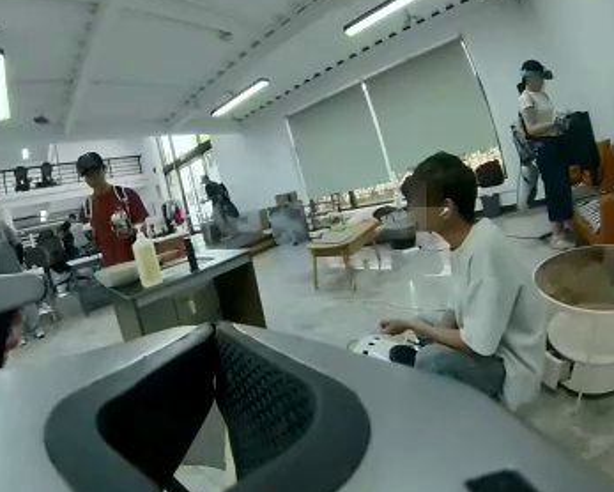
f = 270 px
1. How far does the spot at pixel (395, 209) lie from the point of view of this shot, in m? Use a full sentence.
The photo places the spot at pixel (395, 209) at a depth of 3.97 m.
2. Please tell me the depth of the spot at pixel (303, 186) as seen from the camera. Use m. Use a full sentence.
In this image, the depth of the spot at pixel (303, 186) is roughly 5.08 m.
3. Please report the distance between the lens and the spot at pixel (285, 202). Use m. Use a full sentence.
The photo places the spot at pixel (285, 202) at a depth of 5.10 m.
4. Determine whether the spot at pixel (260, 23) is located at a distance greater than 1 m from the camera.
Yes
